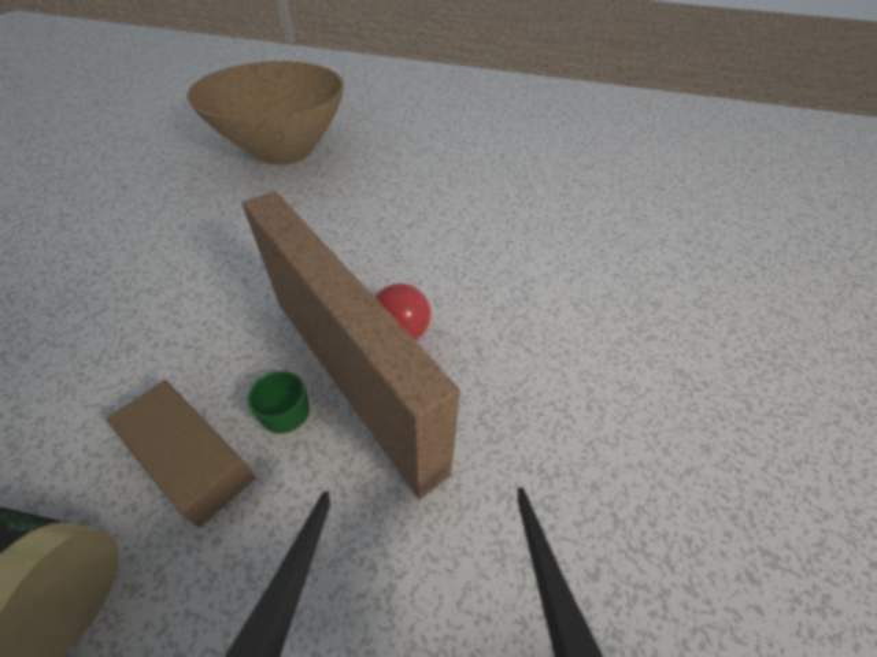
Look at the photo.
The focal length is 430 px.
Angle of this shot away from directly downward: 41°
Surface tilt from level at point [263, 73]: 67°
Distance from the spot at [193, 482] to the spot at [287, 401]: 6cm
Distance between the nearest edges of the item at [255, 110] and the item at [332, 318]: 15cm
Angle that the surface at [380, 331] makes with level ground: 0°
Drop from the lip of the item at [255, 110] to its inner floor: 6cm
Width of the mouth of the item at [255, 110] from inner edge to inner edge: 14cm
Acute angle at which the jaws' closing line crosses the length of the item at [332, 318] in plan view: 53°
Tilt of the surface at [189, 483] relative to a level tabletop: 0°
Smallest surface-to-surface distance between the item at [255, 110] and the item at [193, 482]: 23cm
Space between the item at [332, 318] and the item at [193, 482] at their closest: 6cm
